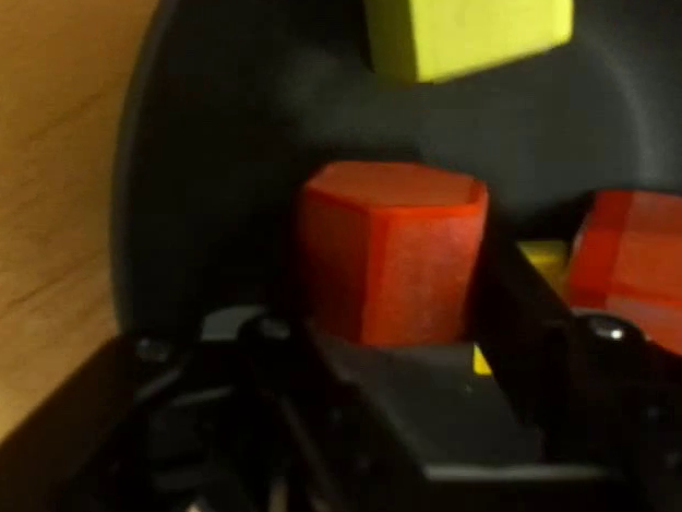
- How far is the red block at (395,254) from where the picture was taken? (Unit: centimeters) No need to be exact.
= 15
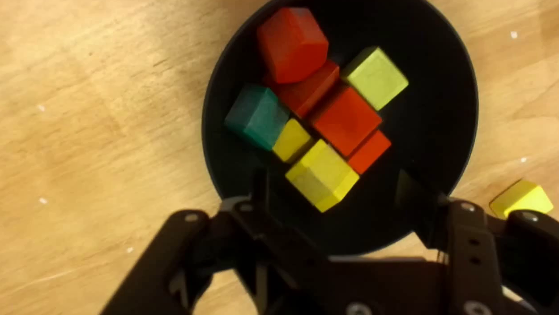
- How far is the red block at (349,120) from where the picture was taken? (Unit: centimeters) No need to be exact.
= 22
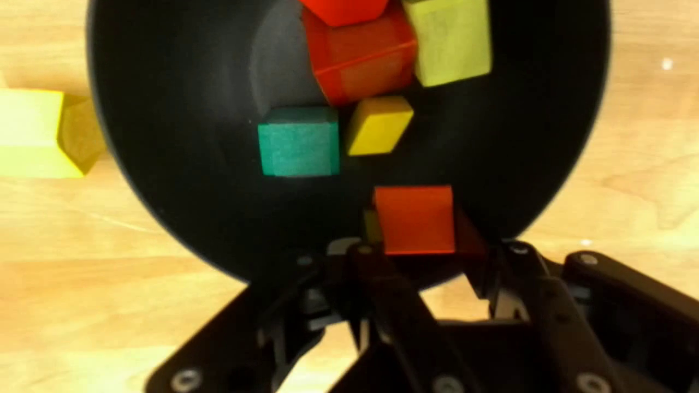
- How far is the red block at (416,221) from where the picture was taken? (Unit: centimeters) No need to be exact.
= 16
